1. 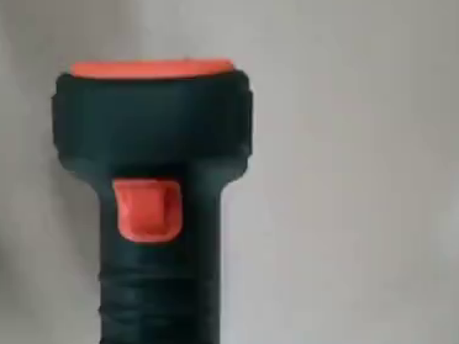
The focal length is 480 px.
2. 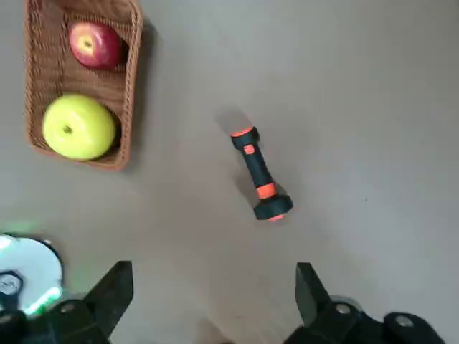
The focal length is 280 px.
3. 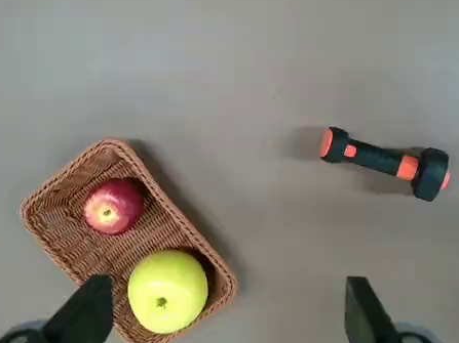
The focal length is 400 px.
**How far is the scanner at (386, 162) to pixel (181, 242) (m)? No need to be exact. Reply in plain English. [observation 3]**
Measured in 3D, the distance from the scanner at (386, 162) to pixel (181, 242) is 0.32 metres.

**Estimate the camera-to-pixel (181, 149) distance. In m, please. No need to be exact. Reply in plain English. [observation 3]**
The z-distance from the camera to pixel (181, 149) is 0.61 metres.

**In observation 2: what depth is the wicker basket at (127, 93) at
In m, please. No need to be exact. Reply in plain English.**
The camera is separated from the wicker basket at (127, 93) by 0.47 metres.

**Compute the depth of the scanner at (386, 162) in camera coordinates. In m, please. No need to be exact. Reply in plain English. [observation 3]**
The scanner at (386, 162) has a depth from the camera of 0.52 metres.

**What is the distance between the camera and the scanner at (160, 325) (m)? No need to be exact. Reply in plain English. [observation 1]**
The distance from the camera to the scanner at (160, 325) is 0.12 metres.

